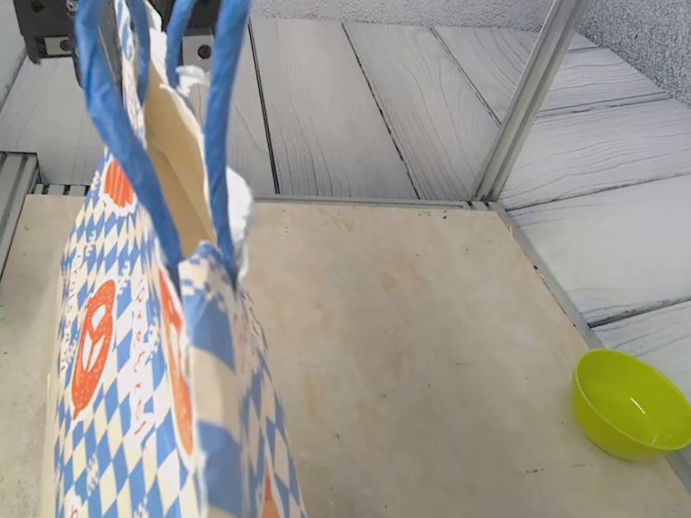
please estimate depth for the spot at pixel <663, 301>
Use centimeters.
The depth is 67.9cm.
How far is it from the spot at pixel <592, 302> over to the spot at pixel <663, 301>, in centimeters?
Best guess: 8.9cm.
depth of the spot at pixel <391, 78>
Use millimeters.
775mm, roughly.
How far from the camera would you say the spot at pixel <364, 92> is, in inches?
30.6in or so.
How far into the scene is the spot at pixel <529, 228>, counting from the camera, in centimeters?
The spot at pixel <529, 228> sits about 85.8cm away.
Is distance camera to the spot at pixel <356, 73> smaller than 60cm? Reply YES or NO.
NO
